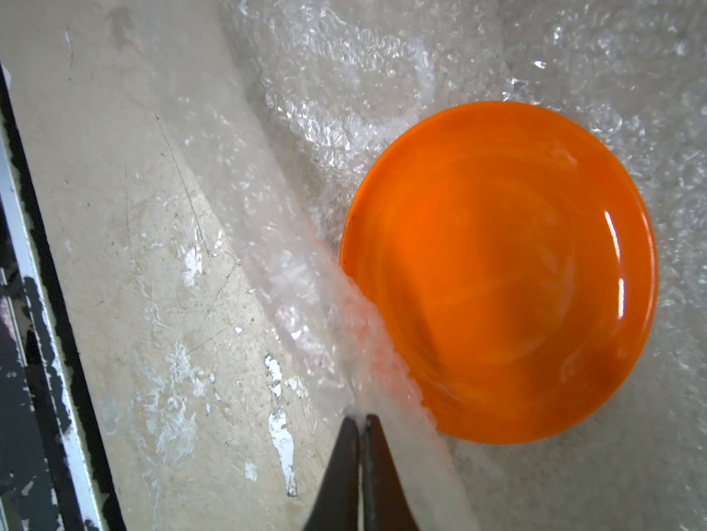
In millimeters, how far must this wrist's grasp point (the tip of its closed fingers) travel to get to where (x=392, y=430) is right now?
40

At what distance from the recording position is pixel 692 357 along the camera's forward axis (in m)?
0.159

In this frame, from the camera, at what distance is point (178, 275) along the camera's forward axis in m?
0.162

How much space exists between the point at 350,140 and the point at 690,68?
0.636ft

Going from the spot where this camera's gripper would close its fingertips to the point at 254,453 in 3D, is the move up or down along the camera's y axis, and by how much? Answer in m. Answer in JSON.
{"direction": "down", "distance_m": 0.043}

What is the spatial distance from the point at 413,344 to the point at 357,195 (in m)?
0.076

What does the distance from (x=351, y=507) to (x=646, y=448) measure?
0.188 meters

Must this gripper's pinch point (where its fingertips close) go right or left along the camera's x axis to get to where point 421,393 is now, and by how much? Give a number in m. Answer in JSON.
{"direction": "right", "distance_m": 0.033}

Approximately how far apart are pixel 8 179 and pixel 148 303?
0.331 feet

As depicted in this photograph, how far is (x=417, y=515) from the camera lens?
141 mm

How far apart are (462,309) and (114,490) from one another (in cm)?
21.0

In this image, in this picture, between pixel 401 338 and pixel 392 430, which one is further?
pixel 401 338

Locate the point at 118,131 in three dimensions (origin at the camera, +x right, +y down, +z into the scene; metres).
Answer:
(-0.130, -0.069, 0.165)

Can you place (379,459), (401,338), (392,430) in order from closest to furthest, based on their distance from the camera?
(379,459) → (392,430) → (401,338)

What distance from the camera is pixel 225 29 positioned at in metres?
0.166

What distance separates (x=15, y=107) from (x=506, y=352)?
29.6 centimetres

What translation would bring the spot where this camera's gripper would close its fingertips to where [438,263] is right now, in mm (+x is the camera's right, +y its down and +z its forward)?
(44, -51, 62)

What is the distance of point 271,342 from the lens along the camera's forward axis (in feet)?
0.527

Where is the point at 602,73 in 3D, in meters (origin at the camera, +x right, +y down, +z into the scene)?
(0.139, -0.100, 0.164)

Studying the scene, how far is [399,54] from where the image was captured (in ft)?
0.542

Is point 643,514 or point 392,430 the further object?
point 643,514

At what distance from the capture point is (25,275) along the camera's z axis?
16.3cm

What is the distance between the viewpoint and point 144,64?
0.546 ft

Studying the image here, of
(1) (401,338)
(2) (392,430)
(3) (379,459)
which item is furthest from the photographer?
(1) (401,338)

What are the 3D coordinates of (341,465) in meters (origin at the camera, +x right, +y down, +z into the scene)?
(-0.003, 0.045, 0.073)

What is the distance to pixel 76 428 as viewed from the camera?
0.524ft
